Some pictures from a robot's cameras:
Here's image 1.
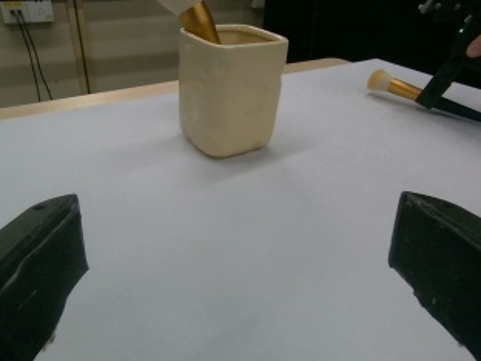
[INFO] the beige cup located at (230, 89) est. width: 3.8 inches
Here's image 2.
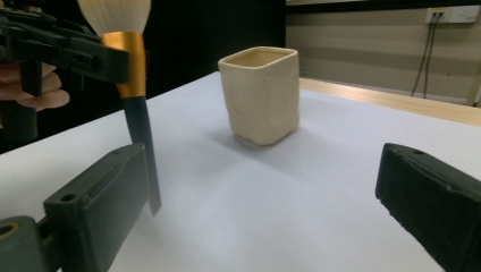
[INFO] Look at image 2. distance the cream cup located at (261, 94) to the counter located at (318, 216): 5.6 inches
